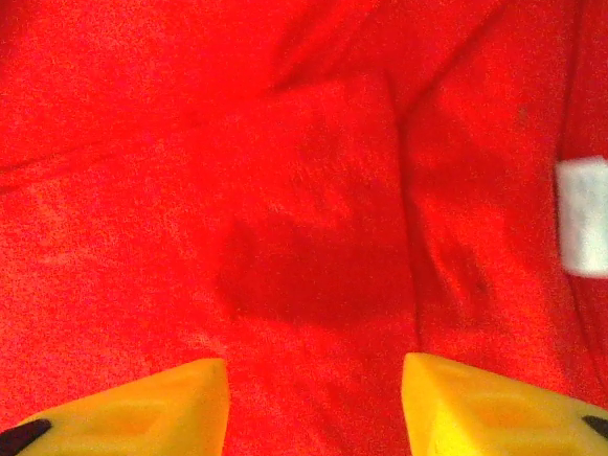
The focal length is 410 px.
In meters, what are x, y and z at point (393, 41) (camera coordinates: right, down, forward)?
(0.022, -0.046, 0.099)

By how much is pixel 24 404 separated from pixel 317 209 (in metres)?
0.12

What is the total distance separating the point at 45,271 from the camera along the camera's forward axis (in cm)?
12.8

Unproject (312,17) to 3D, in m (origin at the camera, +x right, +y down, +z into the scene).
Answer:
(0.002, -0.053, 0.101)

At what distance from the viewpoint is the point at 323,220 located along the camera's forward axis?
0.361 ft

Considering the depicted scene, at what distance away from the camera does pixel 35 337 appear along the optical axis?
0.13 m

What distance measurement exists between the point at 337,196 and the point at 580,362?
76 mm

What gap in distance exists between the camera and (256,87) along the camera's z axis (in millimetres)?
107

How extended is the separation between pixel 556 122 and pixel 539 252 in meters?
0.03

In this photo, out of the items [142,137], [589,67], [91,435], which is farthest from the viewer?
[142,137]

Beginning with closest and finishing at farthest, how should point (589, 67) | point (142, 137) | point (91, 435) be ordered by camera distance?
1. point (91, 435)
2. point (589, 67)
3. point (142, 137)

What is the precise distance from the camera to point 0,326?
0.13 m

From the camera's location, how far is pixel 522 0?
92 mm

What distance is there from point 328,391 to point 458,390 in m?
0.05

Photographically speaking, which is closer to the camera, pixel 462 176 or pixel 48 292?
pixel 462 176

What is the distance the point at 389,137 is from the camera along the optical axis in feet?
0.34

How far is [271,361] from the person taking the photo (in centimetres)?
12.0

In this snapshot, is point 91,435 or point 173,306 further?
point 173,306

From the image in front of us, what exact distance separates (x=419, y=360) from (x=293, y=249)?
0.04m

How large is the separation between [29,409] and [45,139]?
0.09 meters

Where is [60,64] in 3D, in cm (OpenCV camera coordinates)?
(-6.9, -4.7, 11.6)

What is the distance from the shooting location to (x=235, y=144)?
0.11 metres

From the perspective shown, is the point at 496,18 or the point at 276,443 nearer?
the point at 496,18
